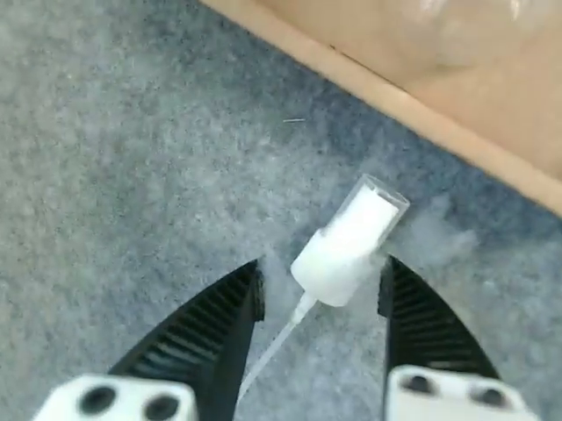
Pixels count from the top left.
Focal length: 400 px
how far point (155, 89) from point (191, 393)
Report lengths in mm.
Between point (155, 89) and point (191, 393), the distance is 116 mm.
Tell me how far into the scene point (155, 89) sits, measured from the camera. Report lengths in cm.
The z-distance from the camera to point (155, 89) is 15.3 cm.
